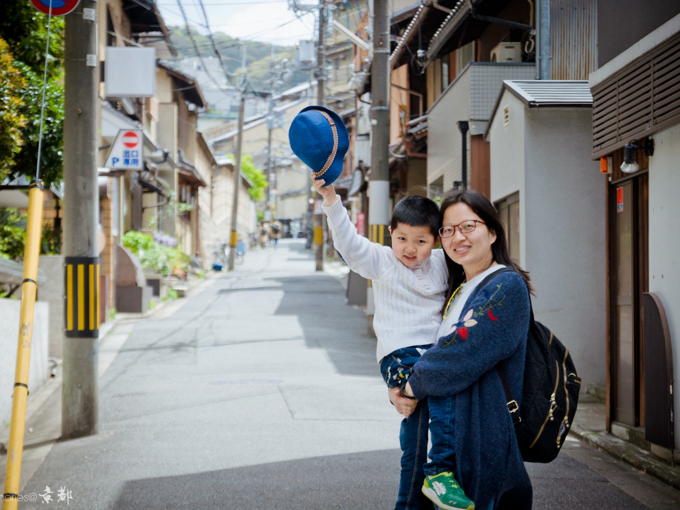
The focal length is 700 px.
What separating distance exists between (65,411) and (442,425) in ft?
16.2

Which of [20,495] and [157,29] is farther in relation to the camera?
[157,29]

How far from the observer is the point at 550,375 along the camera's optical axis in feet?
8.63

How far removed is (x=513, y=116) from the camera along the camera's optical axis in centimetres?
925

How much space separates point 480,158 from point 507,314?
10.3 meters

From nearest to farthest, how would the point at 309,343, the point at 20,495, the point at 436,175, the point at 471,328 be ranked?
the point at 471,328
the point at 20,495
the point at 309,343
the point at 436,175

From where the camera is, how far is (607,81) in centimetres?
685

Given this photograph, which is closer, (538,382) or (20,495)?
(538,382)

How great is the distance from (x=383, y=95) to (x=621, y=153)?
294 inches

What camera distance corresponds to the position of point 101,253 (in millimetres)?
16120

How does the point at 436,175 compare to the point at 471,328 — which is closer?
the point at 471,328

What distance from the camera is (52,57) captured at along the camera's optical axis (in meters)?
8.41

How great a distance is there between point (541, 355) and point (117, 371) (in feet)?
27.7

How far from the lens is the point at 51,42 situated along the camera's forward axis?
8.24 meters

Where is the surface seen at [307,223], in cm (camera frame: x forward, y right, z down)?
(6929, -321, -310)

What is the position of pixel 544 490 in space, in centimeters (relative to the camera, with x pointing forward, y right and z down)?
(506, 147, 169)

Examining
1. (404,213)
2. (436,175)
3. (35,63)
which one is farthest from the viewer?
(436,175)

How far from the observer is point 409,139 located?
1823 cm

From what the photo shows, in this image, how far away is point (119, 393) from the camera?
337 inches

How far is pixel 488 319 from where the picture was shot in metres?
2.53

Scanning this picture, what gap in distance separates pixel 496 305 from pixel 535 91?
22.7 ft

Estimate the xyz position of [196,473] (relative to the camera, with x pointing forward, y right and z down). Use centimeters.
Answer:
(537, -109, 167)

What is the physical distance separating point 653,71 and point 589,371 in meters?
3.96
